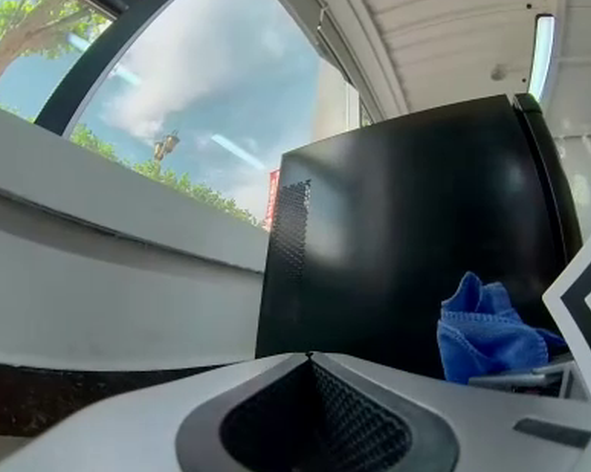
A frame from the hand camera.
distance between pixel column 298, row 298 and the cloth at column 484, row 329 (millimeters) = 208
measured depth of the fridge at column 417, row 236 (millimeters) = 225
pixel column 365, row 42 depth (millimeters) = 1797
